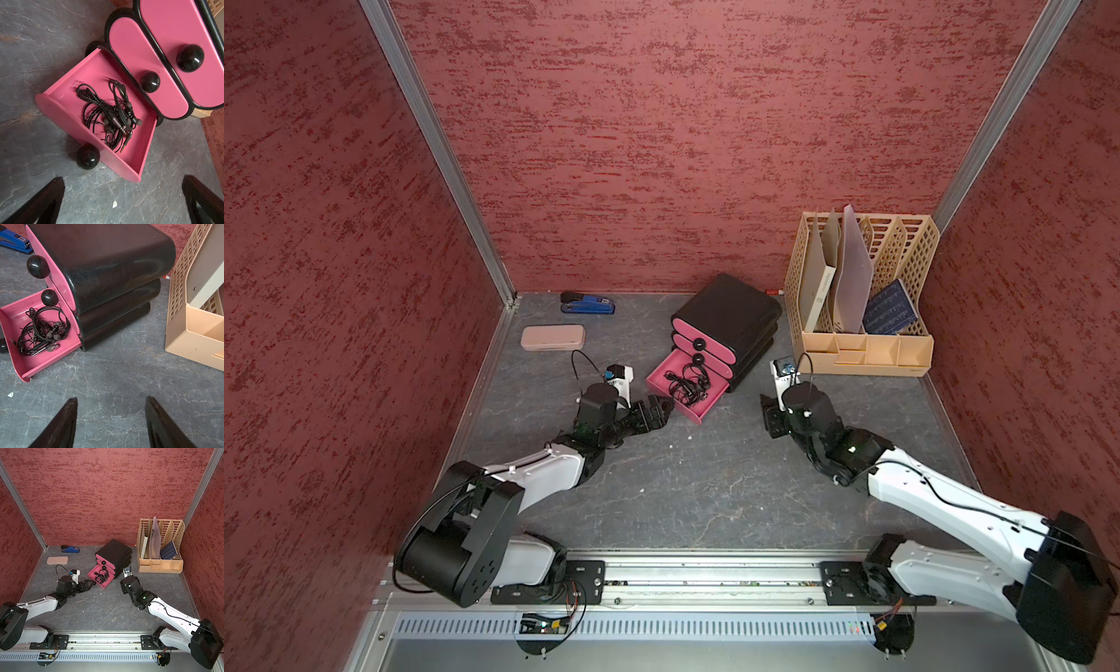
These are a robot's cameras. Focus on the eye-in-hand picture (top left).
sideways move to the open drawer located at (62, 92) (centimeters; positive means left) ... 8.7
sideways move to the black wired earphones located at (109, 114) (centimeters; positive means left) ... 2.3
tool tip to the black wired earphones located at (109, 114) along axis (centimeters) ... 11.2
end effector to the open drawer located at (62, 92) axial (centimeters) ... 10.7
